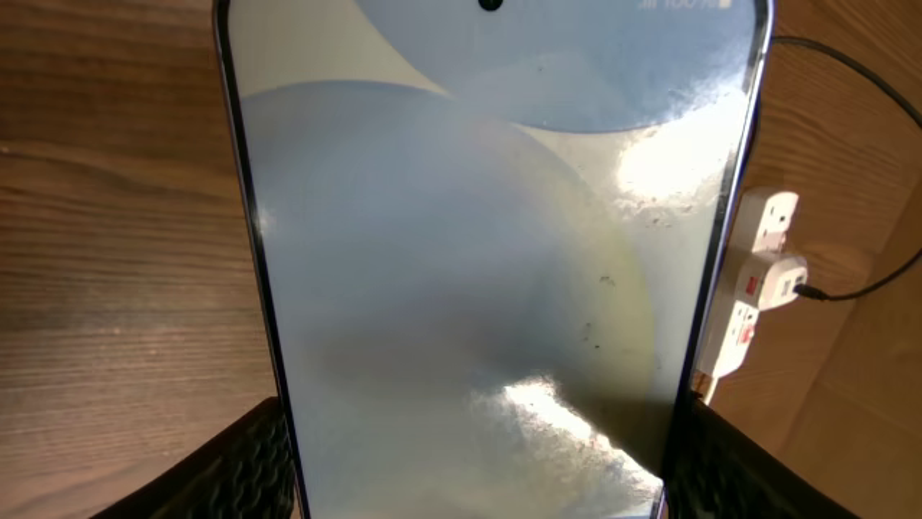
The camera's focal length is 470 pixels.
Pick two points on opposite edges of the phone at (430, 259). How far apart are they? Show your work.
Physical size ≈ 8.0 cm
Edge pixels: (255, 259), (716, 259)
Size in pixels = 716 − 255 = 461 px
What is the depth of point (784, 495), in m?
0.065
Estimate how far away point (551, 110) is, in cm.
7.1
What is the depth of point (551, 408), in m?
0.090
